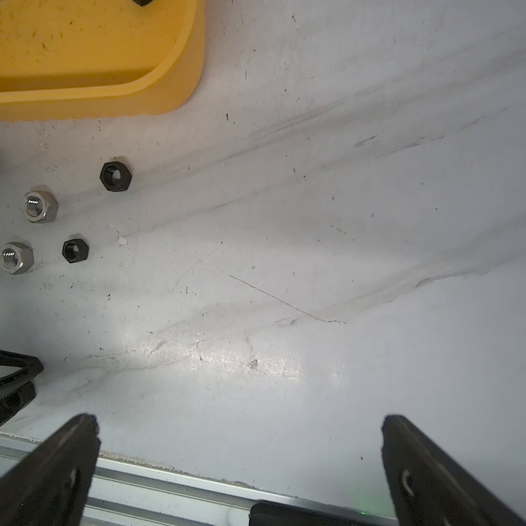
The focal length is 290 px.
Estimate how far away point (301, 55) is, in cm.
22.1
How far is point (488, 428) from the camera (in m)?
0.222
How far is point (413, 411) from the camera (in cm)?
22.8
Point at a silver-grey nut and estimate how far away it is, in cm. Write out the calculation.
Location: (15, 254)
Edges: (0, 258), (33, 258)
Apparent size = 33 - 0 = 33 px
Actual size: about 2.7 cm
Depth = focal length * actual size / apparent size = 290 * 2.7 / 33 = 23.7 cm
